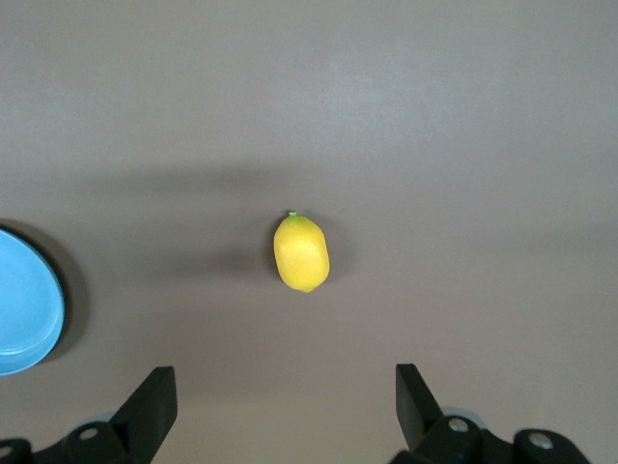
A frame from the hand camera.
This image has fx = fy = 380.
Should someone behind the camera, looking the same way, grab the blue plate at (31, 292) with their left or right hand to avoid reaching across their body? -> Left
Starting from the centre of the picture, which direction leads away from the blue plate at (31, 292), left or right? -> Right
